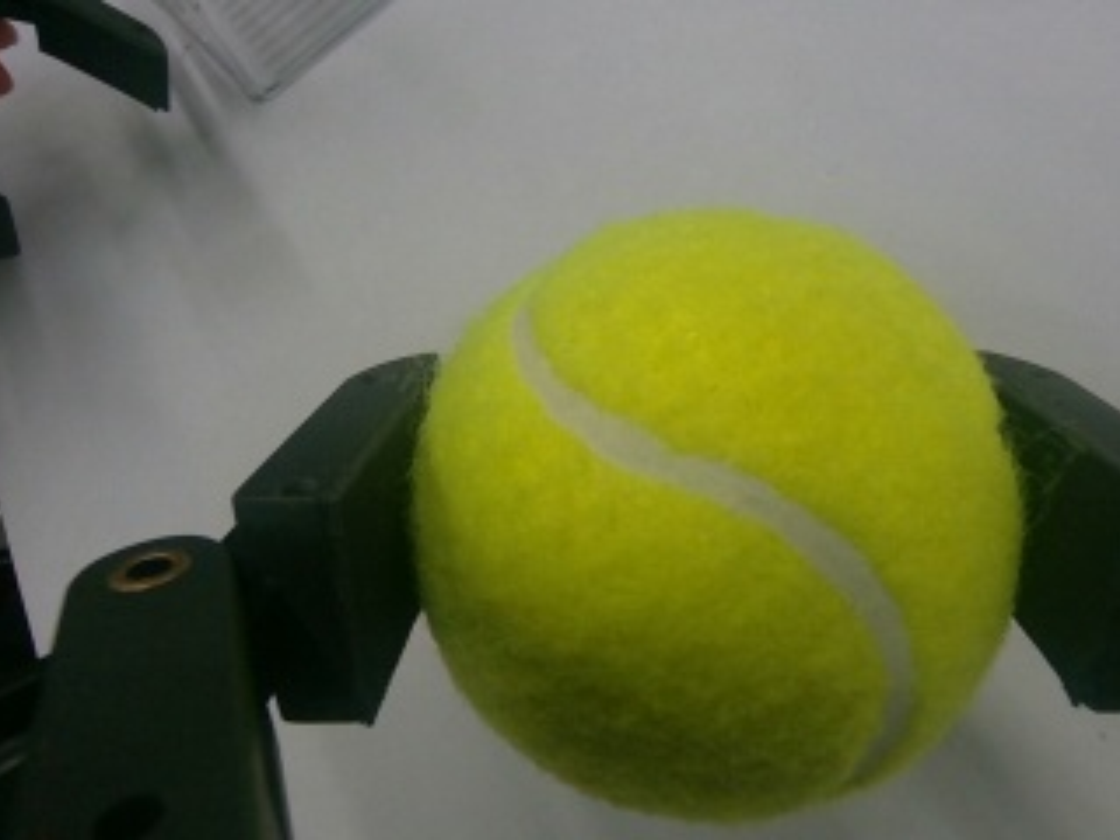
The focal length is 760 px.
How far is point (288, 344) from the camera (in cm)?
22.8
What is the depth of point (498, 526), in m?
0.071
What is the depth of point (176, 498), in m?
0.216
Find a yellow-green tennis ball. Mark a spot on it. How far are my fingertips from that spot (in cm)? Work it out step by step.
Where the fingertips would meet: pixel (703, 463), depth: about 11.2 cm
Yellow-green tennis ball: pixel (719, 502), depth: about 6.5 cm
Forward = object depth - fingertip depth = 6.5 - 11.2 = -4.7 cm
Right of the fingertips: about -0.2 cm
Down from the fingertips: about 0.1 cm
Straight-line distance = sqrt(forward^2 + right^2 + down^2) = sqrt((-4.7)^2 + (-0.2)^2 + 0.1^2) = 4.7 cm
